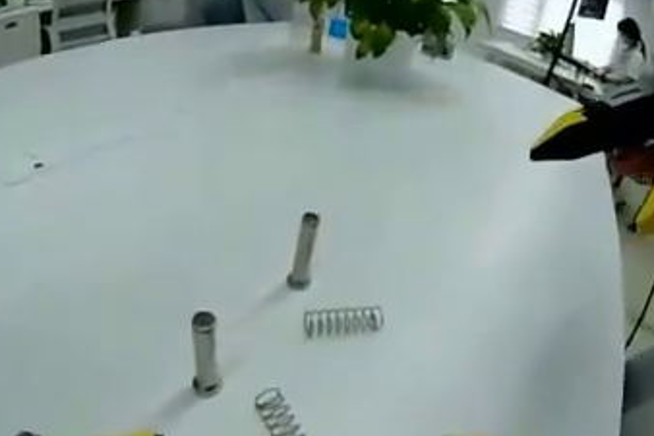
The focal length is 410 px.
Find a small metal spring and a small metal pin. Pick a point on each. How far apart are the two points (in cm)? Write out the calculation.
Small metal spring: at (337, 322), depth ≈ 26.7 cm
Small metal pin: at (298, 280), depth ≈ 29.0 cm
Difference in the image plane ≈ 3.7 cm
Depth difference = 29.0 − 26.7 = 2.3 cm
Straight-line distance = √(difference in the image plane² + depth difference²) = √(3.7² + 2.3²) = 4.4 cm
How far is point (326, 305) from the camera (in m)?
0.284
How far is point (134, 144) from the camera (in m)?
0.430
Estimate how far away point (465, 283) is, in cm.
32.5
